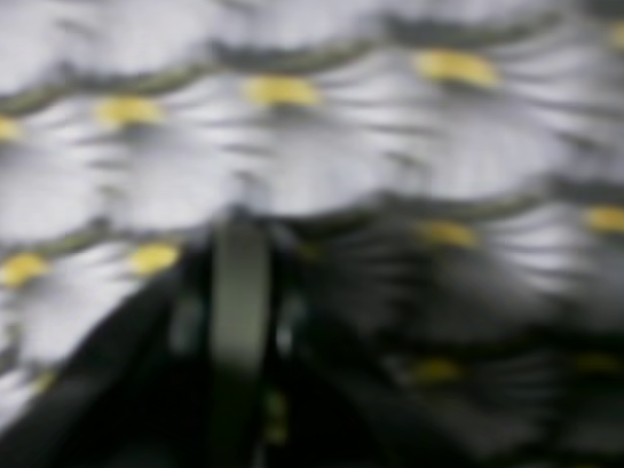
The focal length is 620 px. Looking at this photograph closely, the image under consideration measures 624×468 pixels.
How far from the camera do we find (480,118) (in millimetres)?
97

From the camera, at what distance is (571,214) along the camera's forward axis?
102mm

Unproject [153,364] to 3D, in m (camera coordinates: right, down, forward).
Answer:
(-0.022, 0.018, 0.082)

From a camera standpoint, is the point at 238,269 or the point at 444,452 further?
the point at 238,269

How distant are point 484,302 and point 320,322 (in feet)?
0.107

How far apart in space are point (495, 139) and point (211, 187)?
0.143ft

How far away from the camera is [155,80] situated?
0.096 meters

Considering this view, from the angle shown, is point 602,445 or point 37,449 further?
point 602,445

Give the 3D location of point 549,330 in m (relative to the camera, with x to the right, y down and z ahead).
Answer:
(0.039, 0.016, 0.109)

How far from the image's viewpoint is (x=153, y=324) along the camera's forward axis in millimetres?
86

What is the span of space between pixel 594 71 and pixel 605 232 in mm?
24

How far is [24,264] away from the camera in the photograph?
0.358ft

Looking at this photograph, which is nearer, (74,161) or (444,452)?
(444,452)

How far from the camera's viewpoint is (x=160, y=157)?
0.330ft

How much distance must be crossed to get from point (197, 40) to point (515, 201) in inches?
2.12

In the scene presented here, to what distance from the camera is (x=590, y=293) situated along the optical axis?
0.106 metres

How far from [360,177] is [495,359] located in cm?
4.1

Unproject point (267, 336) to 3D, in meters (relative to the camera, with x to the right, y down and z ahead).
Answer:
(-0.007, 0.016, 0.095)

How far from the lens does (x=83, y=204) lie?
104 mm

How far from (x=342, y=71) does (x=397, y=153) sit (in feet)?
0.049

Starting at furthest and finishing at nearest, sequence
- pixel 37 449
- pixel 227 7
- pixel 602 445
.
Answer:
1. pixel 602 445
2. pixel 227 7
3. pixel 37 449

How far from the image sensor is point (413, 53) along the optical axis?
9.4cm

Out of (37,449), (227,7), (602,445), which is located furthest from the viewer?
(602,445)
